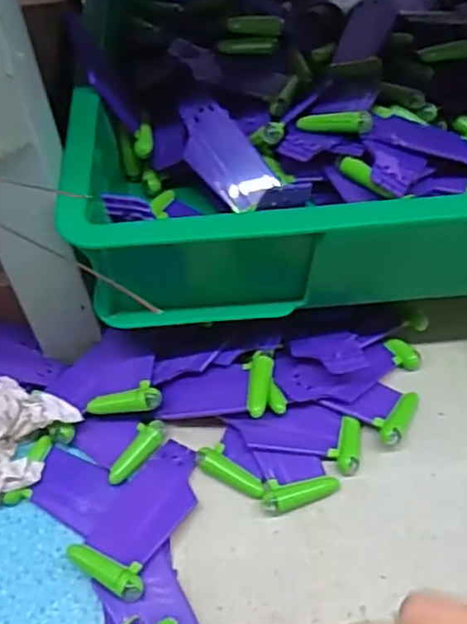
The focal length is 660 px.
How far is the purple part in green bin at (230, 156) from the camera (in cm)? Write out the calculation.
Endpoints: (180, 106), (258, 204)
True size ≈ 7.8 cm
Size in pixels = sqrt((258 - 180)^2 + (204 - 106)^2) = 125 px
Depth = focal length * true size / size in pixels = 660 * 7.8 / 125 = 41.2 cm
